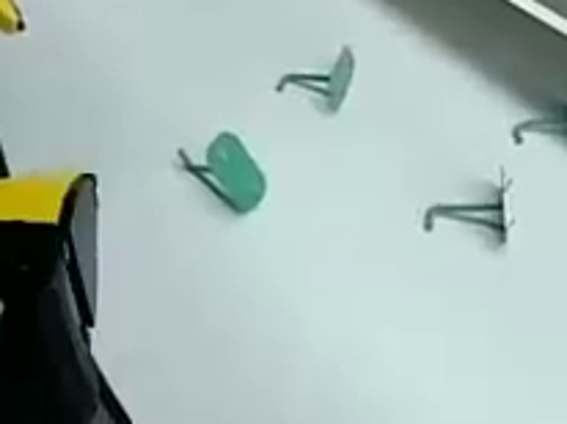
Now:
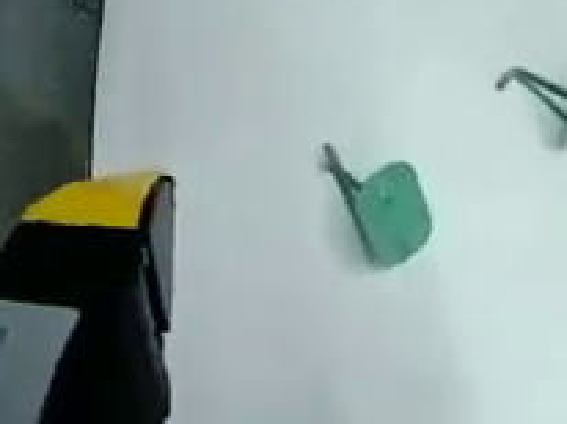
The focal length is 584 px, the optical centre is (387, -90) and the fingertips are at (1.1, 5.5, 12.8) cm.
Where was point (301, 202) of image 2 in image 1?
[173, 192]
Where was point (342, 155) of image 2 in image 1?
[191, 155]
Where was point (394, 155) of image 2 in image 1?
[219, 131]
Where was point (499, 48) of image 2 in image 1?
[271, 65]
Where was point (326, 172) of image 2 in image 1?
[184, 170]
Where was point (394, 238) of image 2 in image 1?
[244, 191]
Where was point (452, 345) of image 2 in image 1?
[309, 250]
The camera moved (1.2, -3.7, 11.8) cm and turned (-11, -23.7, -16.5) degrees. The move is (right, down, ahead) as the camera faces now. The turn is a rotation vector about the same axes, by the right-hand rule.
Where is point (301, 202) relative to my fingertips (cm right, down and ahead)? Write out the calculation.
In image 1: (173, 192)
Lens distortion: noticeable, but triangulation still works here
Without the rotation = (173, 192) rotated by (11, 23.7, 16.5) degrees = (380, 19)
Shift in y = 19 − 202 = -183 px
Pixels from centre = 19 − (-90) = 109 px
Depth = (focal length × move down − pixels from centre × move ahead) / shift = (584 × (-3.7) − 109 × 11.8) / (-183) = (-2160.8 − 1286.2) / (-183) = -3447 / (-183) = 18.8 cm
Right of the camera ≈ -3.1 cm
Down from the camera ≈ 10.4 cm
Offset = (right, down, depth) − fingertips = (-3.1, 10.4, 18.8) − (1.1, 5.5, 12.8) = (-4.2, 4.9, 6.0) cm
Between the fingers? no
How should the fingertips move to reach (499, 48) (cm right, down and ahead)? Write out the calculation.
In image 1: (271, 65)
Lens distortion: small
Without the rotation = (271, 65) rotated by (11, 23.7, 16.5) degrees = (491, -54)
Shift in y = -54 − 48 = -102 px
Pixels from centre = -54 − (-90) = 36 px
Depth = (focal length × move down − pixels from centre × move ahead) / shift = (584 × (-3.7) − 36 × 11.8) / (-102) = (-2160.8 − 424.8) / (-102) = -2585.6 / (-102) = 25.3 cm
Right of the camera ≈ 5.0 cm
Down from the camera ≈ 6.2 cm
Offset = (right, down, depth) − fingertips = (5.0, 6.2, 25.3) − (1.1, 5.5, 12.8) = (3.9, 0.7, 12.5) cm
Between the fingers? no
